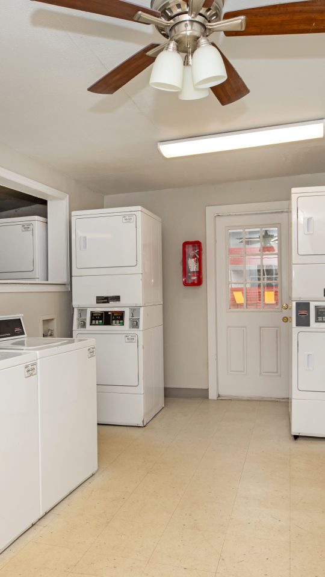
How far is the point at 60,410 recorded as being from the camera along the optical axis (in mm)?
2566

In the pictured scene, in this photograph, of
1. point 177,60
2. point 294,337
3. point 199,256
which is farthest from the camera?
point 199,256

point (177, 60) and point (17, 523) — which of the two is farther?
point (17, 523)

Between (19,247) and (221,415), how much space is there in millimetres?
2601

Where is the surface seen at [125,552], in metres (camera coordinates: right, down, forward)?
(-0.18, 1.27, 2.09)

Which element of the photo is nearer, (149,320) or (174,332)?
(149,320)

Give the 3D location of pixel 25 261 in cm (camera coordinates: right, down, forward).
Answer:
(-136, -27, 432)

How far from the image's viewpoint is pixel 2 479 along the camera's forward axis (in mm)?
2064

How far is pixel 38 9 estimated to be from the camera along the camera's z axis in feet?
6.11

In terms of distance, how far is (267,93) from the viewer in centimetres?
271

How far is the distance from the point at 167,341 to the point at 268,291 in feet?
4.22

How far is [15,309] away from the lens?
11.9 ft

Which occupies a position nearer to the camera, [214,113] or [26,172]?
[214,113]

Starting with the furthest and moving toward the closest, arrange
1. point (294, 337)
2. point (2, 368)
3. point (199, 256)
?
point (199, 256) → point (294, 337) → point (2, 368)

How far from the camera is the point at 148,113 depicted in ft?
9.75

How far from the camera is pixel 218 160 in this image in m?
4.02

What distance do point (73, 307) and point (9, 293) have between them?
812 millimetres

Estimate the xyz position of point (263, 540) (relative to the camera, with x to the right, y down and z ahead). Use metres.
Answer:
(0.50, 1.25, 2.17)

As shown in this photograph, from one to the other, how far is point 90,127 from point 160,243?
1.77m

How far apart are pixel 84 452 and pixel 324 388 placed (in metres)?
1.95

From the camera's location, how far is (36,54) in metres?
2.21

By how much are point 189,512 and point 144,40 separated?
8.22 ft

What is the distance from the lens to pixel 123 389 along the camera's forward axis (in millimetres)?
4031
